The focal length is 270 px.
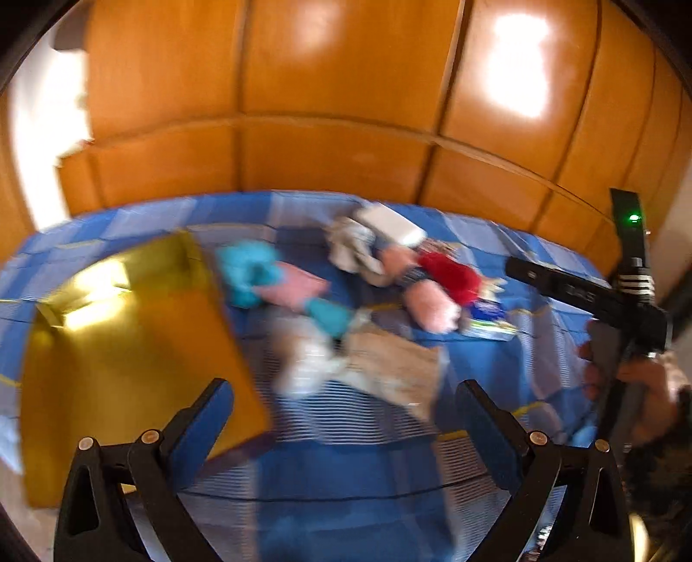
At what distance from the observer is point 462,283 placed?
285mm

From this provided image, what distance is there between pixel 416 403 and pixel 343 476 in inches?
3.69

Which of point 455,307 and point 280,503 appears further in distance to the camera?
point 455,307

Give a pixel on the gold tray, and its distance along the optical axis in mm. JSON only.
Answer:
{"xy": [121, 359], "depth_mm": 210}

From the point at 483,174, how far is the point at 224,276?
563 mm

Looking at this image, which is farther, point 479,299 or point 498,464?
point 479,299

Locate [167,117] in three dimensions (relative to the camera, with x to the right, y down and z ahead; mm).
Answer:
(-335, -351, 329)

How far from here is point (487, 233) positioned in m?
0.506

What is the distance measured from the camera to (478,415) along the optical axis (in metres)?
0.083

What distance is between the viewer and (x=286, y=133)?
0.409 metres

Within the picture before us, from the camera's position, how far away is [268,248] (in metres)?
0.264

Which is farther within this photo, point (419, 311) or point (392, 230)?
point (392, 230)

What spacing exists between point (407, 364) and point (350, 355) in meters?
0.056

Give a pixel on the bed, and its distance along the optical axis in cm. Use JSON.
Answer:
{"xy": [355, 471], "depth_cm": 18.2}

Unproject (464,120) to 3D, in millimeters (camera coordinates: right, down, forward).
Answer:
(242, -363, 399)

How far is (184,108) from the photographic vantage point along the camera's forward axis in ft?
1.075

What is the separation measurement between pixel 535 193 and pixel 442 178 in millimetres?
290

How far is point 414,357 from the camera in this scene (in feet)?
0.818

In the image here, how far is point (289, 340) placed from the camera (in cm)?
22.7
